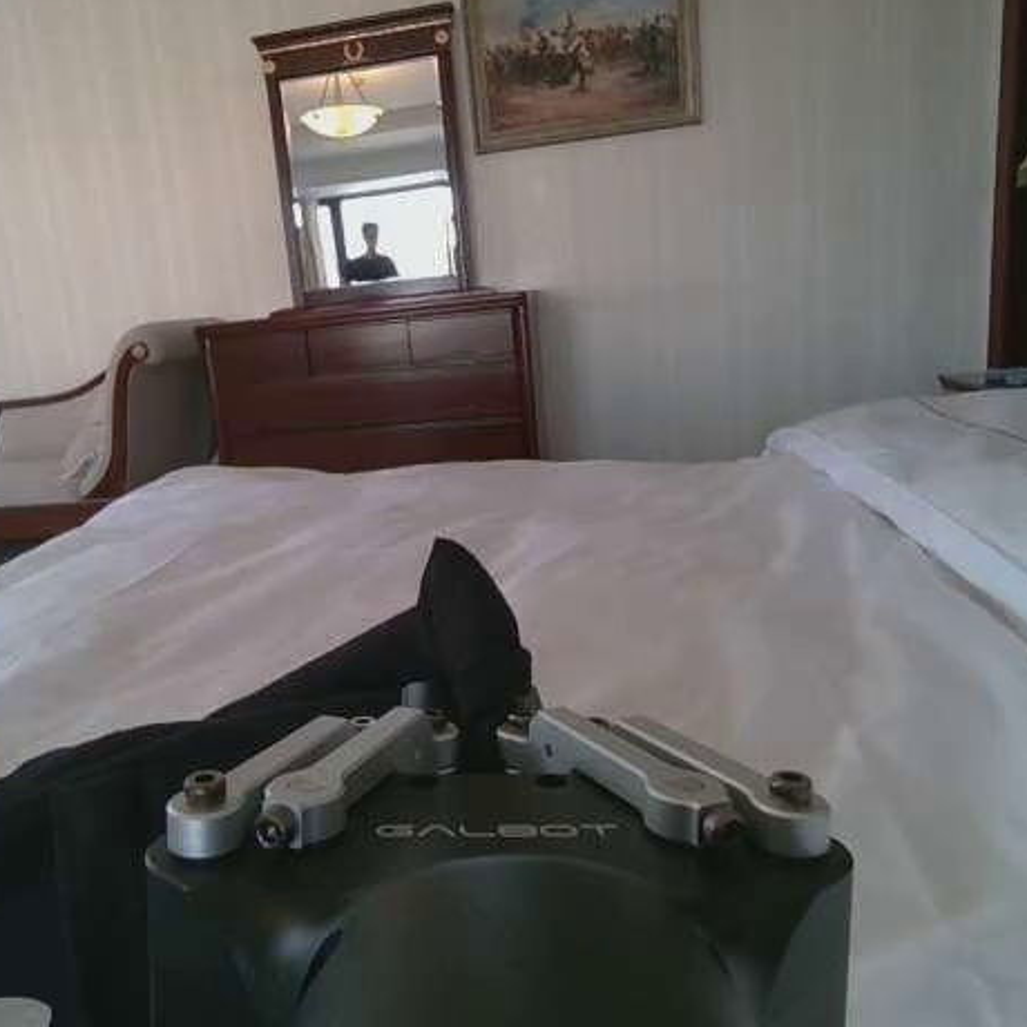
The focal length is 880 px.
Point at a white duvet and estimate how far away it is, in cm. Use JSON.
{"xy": [956, 693], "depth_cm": 54.6}
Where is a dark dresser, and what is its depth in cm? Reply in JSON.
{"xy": [400, 380], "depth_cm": 293.5}
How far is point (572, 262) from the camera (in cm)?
318.8
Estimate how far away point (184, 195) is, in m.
3.401
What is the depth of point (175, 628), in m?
0.795
